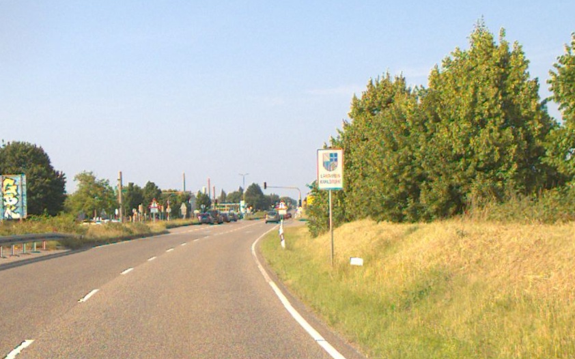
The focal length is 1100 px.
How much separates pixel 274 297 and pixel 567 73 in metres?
6.50

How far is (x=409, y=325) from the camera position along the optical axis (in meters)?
13.6

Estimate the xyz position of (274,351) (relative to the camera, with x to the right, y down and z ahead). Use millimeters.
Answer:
(-153, 1850, 12433)

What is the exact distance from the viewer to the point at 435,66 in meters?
35.4

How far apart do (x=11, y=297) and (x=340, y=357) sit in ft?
28.8

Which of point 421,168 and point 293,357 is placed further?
point 421,168

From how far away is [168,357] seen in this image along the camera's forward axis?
11.7 meters

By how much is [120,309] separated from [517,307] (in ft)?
23.8

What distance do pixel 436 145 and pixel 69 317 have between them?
64.4 ft

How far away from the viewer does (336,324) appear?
50.2ft

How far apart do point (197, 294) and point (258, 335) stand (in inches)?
271

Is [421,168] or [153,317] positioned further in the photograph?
[421,168]

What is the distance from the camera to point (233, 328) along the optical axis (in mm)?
14883

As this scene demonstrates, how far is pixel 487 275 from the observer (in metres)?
15.1

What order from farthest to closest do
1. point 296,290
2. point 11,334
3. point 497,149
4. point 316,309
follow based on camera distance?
point 497,149
point 296,290
point 316,309
point 11,334

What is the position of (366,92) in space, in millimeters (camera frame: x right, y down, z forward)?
(4464, -4772, 64415)

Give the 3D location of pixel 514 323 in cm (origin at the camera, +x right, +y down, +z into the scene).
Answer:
(234, 143, 1172)

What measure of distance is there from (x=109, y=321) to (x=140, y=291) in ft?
18.6

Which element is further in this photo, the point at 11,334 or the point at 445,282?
the point at 445,282

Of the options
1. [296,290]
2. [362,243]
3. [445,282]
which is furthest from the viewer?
[362,243]

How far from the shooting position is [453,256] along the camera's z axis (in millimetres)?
17928

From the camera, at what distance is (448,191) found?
1294 inches

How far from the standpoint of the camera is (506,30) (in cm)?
3531
